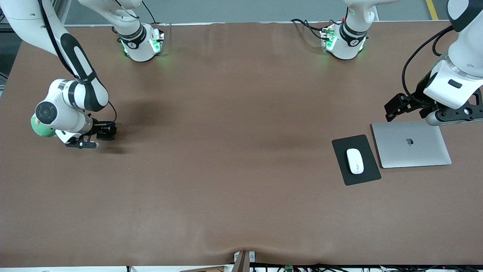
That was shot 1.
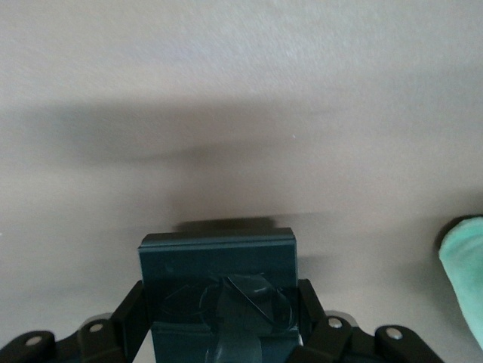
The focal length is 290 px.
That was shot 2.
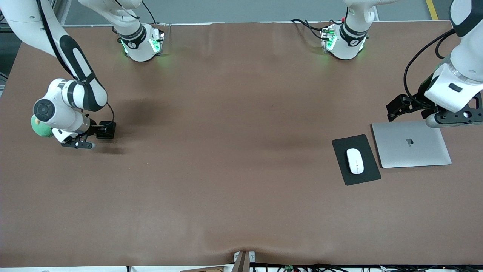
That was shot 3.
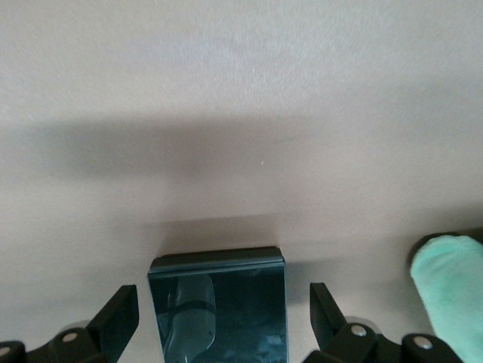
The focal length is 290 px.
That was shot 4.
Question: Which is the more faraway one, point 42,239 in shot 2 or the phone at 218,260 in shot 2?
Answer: Given point 42,239 in shot 2 and the phone at 218,260 in shot 2, the farther one from the lens is point 42,239 in shot 2.

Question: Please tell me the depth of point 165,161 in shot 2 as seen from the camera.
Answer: The camera sees point 165,161 in shot 2 at a depth of 14.3 cm.

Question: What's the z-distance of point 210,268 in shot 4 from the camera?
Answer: Along the camera's viewing axis, point 210,268 in shot 4 is 14.5 cm out.

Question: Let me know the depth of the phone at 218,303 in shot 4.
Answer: The distance from the camera to the phone at 218,303 in shot 4 is 14.8 cm.

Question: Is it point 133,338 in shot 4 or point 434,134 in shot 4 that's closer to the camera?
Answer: The nearer to the camera, of point 133,338 in shot 4 and point 434,134 in shot 4, is point 434,134 in shot 4.

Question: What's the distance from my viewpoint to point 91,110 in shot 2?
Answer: Seen from the camera, point 91,110 in shot 2 lies at a depth of 13.4 cm.

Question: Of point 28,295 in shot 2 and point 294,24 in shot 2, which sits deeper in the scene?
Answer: Ranking point 28,295 in shot 2 and point 294,24 in shot 2 by depth, the farther comes out as point 28,295 in shot 2.

